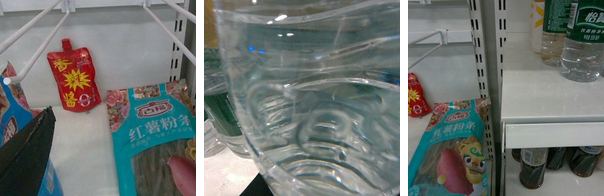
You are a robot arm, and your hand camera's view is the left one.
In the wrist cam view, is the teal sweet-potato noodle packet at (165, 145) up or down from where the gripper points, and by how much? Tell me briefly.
Roughly 24.5 cm down.
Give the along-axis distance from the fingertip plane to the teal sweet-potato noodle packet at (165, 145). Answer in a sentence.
That'd be 19.3 cm.
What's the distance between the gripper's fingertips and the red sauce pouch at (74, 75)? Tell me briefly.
Around 42.6 cm, I'd say.
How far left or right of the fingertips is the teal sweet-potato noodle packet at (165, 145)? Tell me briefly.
6.0 cm to the right, more or less.
